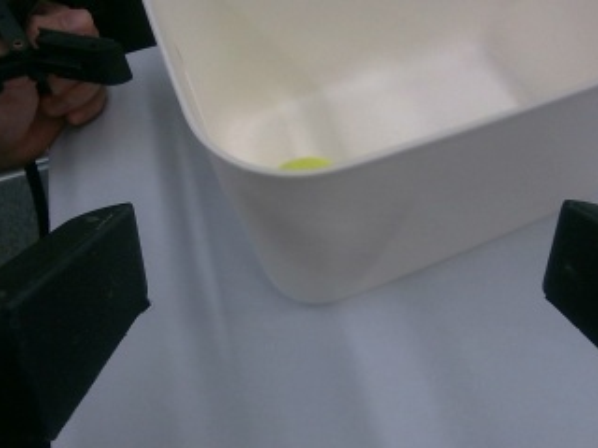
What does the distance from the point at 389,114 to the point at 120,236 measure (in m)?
0.264

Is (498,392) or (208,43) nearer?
(498,392)

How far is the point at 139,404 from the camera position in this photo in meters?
0.227

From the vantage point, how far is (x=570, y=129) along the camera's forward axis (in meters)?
0.143

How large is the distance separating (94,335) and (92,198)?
0.840ft

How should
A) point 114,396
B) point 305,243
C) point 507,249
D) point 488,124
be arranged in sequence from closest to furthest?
point 488,124 → point 305,243 → point 114,396 → point 507,249

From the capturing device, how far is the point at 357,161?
109mm

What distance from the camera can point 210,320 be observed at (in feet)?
0.810

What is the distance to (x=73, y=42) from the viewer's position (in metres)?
0.203

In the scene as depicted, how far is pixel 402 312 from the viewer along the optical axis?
9.41 inches

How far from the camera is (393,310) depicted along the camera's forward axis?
0.787 ft

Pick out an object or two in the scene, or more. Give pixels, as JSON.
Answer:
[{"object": "bin", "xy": [406, 140]}]

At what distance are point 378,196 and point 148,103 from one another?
10.74 inches

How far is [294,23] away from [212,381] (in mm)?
233

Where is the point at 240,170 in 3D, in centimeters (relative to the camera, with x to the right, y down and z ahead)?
(-1.6, -1.5, 11.5)

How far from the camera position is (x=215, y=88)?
274mm

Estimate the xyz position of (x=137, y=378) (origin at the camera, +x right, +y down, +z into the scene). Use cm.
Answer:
(-9.2, 8.8, 23.4)

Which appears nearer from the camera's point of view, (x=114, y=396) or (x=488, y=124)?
(x=488, y=124)
